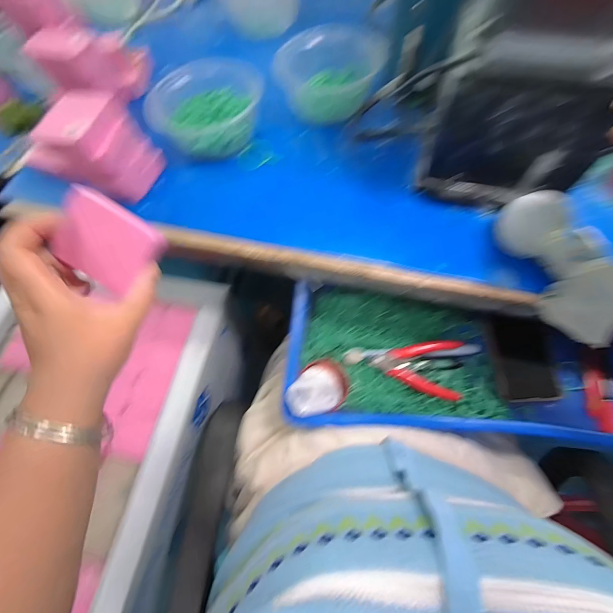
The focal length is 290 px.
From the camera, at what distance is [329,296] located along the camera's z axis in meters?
0.442

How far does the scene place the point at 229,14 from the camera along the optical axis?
1.670 ft

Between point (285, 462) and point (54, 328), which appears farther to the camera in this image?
point (285, 462)

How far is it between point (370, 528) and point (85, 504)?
22.3 centimetres

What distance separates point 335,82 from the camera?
401 millimetres

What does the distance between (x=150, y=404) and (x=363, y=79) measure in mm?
579

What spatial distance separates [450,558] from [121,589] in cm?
39.3

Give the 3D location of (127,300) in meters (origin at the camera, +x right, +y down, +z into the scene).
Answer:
(-0.132, -0.004, 0.216)

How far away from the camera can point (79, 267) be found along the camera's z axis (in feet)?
0.770

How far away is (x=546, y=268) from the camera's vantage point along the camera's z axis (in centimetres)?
28.5

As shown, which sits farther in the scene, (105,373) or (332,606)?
(105,373)

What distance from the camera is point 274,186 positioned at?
410mm

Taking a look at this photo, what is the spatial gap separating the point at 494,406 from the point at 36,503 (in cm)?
45.7

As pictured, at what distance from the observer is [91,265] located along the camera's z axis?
23.4 centimetres

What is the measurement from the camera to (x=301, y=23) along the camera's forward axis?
1.658 ft

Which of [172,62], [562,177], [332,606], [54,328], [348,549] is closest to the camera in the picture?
[332,606]

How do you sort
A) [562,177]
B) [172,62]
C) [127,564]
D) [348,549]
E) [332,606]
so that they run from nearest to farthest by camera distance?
[332,606] < [348,549] < [562,177] < [127,564] < [172,62]

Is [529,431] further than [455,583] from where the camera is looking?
Yes

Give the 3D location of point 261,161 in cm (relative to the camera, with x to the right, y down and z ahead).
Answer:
(-6.0, -19.6, 39.4)

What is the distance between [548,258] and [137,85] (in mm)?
605

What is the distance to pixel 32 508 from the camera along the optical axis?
0.203 metres

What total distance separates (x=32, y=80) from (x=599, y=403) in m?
0.958

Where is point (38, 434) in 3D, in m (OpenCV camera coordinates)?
(-0.179, 0.085, 0.195)
